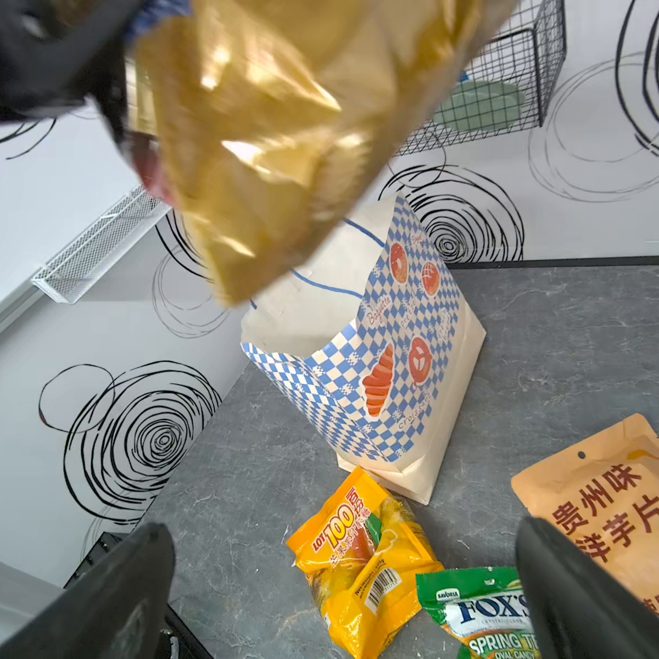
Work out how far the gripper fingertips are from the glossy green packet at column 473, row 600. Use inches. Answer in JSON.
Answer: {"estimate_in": 14}
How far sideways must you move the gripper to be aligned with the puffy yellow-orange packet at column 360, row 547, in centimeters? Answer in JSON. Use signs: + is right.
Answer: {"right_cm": 2}
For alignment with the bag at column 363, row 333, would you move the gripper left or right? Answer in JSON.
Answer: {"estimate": "right"}
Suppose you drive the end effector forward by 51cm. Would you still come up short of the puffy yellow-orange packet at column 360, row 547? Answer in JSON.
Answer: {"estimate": false}
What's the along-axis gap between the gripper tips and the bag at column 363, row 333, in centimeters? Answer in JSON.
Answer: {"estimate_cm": 26}
